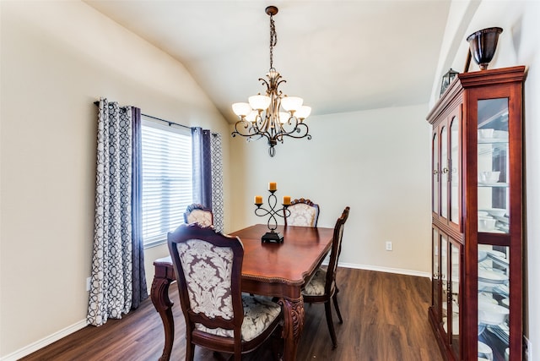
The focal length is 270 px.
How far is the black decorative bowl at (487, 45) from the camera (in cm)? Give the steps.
Opposite edges: (485, 28), (485, 69)
Physical size ≈ 23.9 cm
Size in the image = 69 − 28 = 41 px
Depth = focal length × physical size / size in the image = 270 × 23.9 / 41 = 157.4 cm
